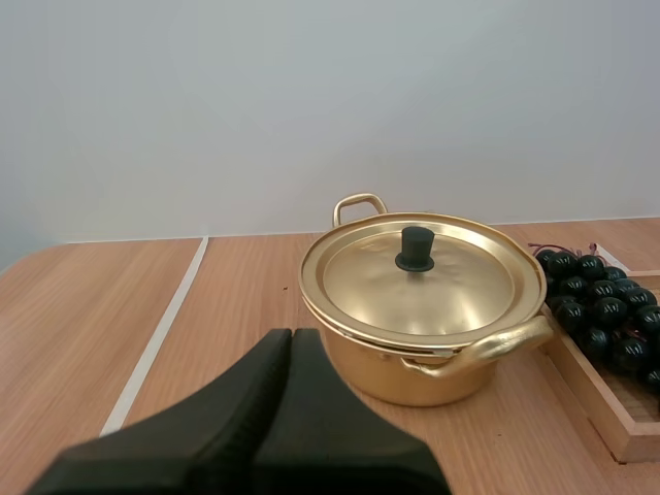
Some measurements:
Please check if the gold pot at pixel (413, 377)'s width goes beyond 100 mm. yes
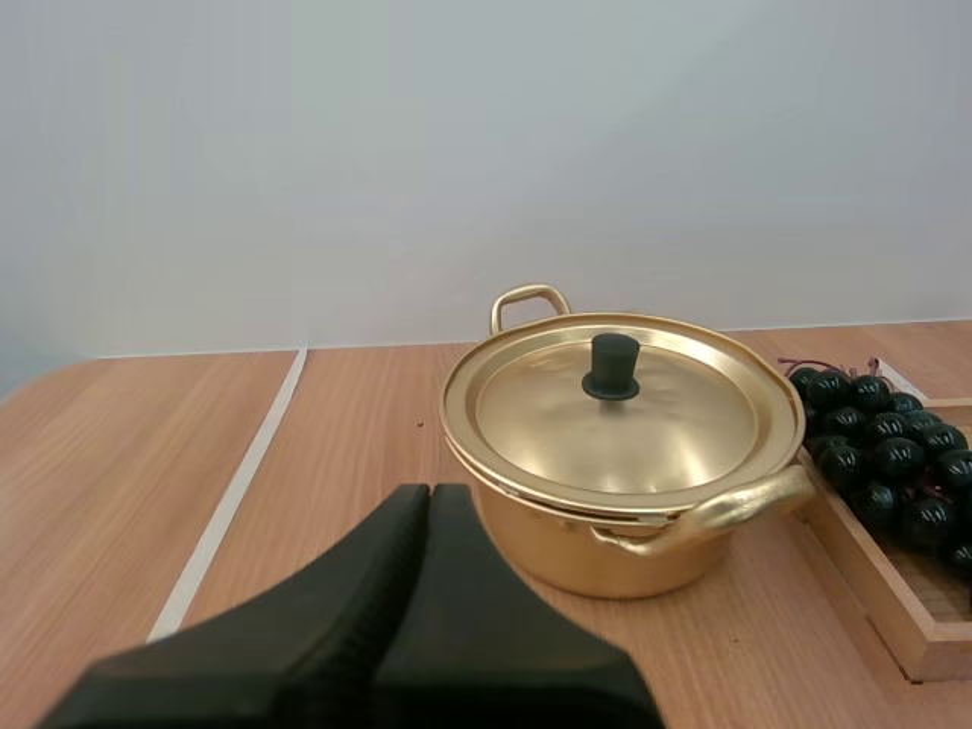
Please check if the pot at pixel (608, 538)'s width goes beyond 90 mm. yes
